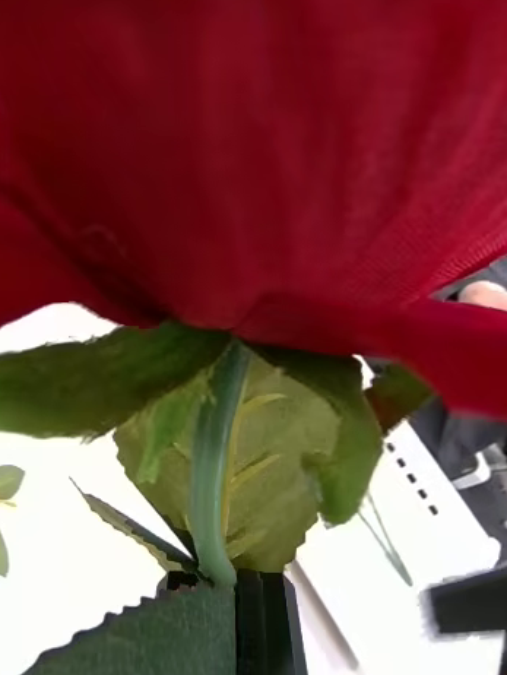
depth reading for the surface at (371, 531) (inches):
31.0
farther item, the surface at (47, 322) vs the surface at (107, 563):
surface at (47, 322)
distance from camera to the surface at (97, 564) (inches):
18.2
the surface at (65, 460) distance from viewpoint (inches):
19.6
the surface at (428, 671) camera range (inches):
23.1
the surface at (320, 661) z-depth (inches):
23.0
